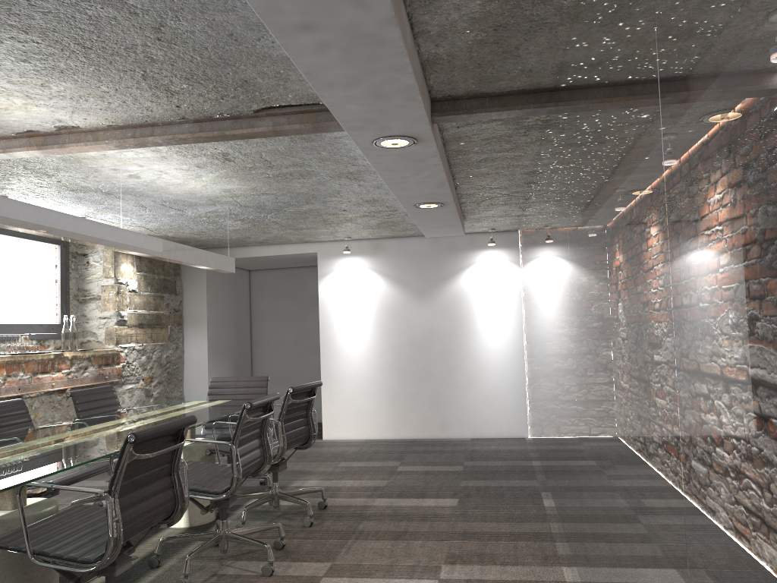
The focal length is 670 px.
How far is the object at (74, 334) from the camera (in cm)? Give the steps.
Opposite edges: (73, 314), (74, 350)
True span ≈ 30.2 cm
Span in pixels = √((74 - 73)² + (350 - 314)²) = 36 px
Depth = focal length · true span / span in pixels = 670 · 30.2 / 36 = 562.1 cm
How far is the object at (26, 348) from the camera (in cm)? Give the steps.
Opposite edges: (10, 351), (39, 349)
True span ≈ 22.2 cm
Span in pixels = √((39 - 10)² + (351 - 349)²) = 29 px
Depth = focal length · true span / span in pixels = 670 · 22.2 / 29 = 512.9 cm
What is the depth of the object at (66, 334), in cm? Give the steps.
Opposite edges: (65, 314), (65, 350)
True span ≈ 29.9 cm
Span in pixels = 350 - 314 = 36 px
Depth = focal length · true span / span in pixels = 670 · 29.9 / 36 = 556.5 cm
